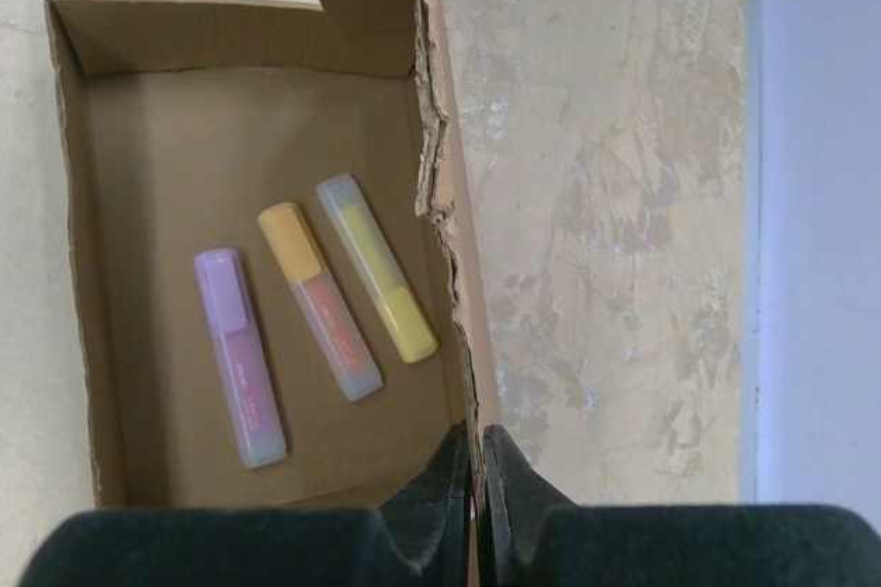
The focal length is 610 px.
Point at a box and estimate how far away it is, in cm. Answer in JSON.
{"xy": [232, 99], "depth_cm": 34.8}
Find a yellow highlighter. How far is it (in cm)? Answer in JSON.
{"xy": [340, 194], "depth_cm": 36.1}
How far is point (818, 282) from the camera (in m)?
0.475
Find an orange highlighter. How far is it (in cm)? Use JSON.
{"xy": [283, 222], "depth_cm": 33.9}
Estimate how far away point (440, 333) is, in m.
0.381
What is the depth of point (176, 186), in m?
0.332
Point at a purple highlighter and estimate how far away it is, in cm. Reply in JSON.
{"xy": [215, 264], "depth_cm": 32.1}
